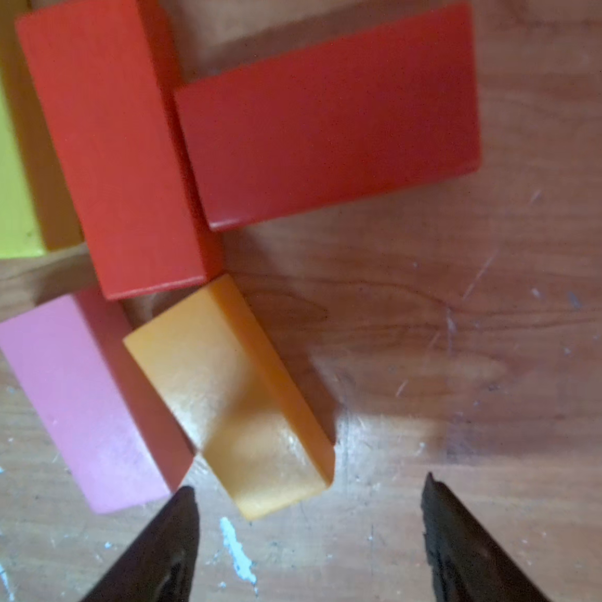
Question: For the TCP to reach the orange block at (98, 46), what translation is needed in the TCP frame? Answer in cm. Format: JSON Count right and up and forward as positive.
Answer: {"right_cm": -5, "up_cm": 10, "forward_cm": 3}

Question: Is 2.9 centimetres more than the distance from the fingertips to the pink block at (112, 427)? Format: JSON
Answer: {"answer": false}

